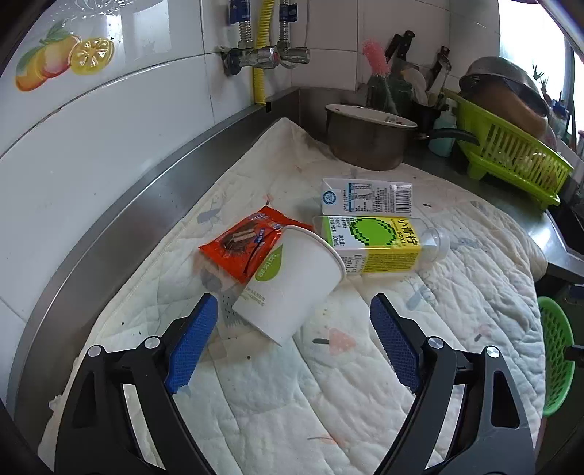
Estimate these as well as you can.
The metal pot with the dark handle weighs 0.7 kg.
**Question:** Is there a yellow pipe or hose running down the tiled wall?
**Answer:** Yes, there is.

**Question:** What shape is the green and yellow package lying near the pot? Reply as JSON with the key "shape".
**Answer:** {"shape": "rectangular"}

**Question:** what depth is the red snack wrapper at (248, 243) at
**Answer:** 23.6 cm

**Question:** How far back from the lens is the white paper cup at (288, 281)?
**Answer:** 16.4 cm

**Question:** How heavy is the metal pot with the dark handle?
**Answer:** The metal pot weighs 0.7 kg.

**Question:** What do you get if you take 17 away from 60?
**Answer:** It's 43.

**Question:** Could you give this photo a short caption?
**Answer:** Several packages lie on a pale floral cloth beside a kitchen's tiled wall.

**Question:** What's the depth of the white milk carton at (367, 197) in this frame?
**Answer:** 23.7 cm

**Question:** Need the closer of the yellow-green labelled bottle at (380, 243) and the quilted cloth at (329, 384) to the camera.
**Answer:** the quilted cloth

